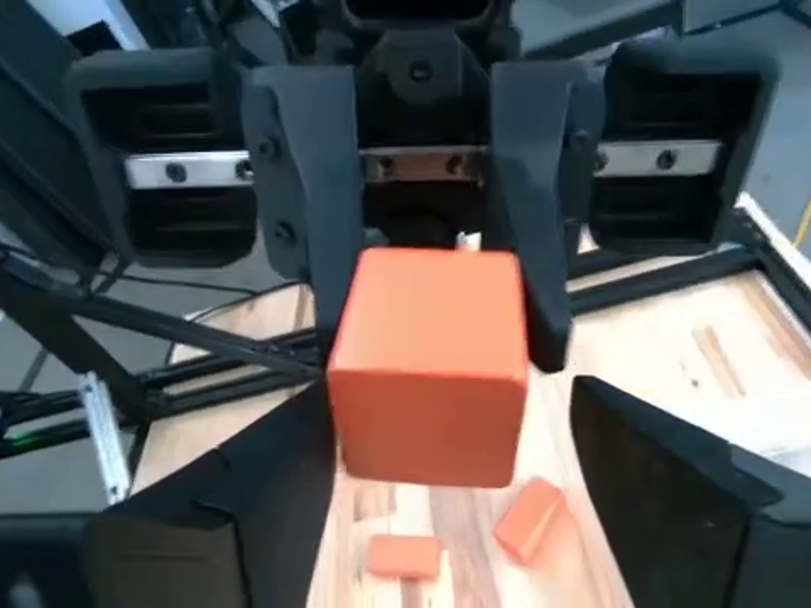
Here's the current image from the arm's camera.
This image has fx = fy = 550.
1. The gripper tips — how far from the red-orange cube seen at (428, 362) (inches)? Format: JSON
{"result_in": 1.1}
